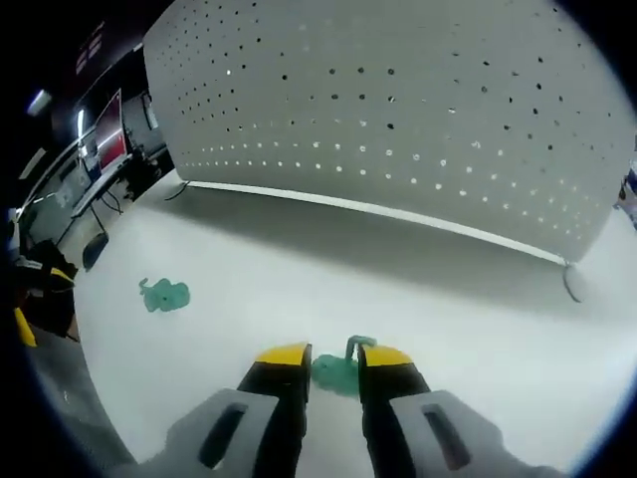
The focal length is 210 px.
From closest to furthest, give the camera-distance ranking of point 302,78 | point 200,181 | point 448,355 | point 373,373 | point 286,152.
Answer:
point 373,373 < point 448,355 < point 302,78 < point 286,152 < point 200,181

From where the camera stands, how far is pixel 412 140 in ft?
0.525

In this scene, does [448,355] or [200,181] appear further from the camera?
[200,181]

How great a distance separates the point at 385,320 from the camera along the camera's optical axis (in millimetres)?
148

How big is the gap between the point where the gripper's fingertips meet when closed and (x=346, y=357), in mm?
22

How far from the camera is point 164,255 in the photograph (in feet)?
0.713

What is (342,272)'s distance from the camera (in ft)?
0.599

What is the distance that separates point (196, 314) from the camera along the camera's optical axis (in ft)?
0.521

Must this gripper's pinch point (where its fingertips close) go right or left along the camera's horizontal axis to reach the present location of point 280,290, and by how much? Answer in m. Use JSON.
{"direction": "left", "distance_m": 0.055}

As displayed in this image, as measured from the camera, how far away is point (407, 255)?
190 mm

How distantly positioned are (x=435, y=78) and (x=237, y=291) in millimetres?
249

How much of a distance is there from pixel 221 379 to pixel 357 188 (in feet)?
0.728

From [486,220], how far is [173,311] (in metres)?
0.335

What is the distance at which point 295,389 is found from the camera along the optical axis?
2.37 inches

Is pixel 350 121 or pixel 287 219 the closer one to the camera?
pixel 350 121

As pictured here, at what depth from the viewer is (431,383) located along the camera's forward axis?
108 mm

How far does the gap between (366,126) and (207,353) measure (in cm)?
23.9

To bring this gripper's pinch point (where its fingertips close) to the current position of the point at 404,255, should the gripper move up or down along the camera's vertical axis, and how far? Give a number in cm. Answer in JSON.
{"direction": "up", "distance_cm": 4.5}

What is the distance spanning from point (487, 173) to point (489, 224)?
5.9 cm

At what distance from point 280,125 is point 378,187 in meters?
0.127

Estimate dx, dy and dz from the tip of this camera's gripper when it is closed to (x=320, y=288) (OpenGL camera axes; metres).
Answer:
(-0.020, 0.019, -0.045)

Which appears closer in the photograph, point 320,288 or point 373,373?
point 373,373

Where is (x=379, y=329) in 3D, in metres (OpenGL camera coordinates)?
(0.036, -0.062, -0.144)

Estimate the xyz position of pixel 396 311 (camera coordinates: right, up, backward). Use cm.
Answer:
(5.1, -5.2, -15.2)

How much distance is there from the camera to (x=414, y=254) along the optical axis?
0.190m

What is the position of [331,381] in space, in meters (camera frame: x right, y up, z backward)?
(0.000, -0.090, -0.117)

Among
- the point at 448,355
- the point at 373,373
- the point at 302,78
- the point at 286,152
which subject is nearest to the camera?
the point at 373,373
